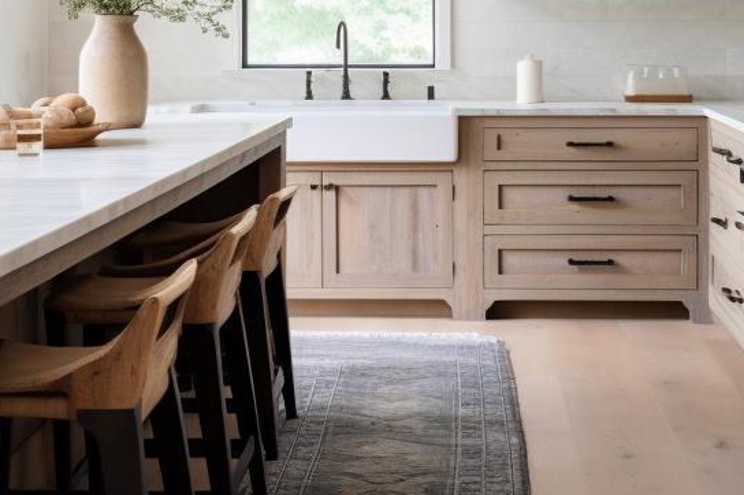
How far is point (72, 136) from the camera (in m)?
3.71
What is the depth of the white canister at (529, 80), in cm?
616.8
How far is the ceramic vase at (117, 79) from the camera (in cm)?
417.6
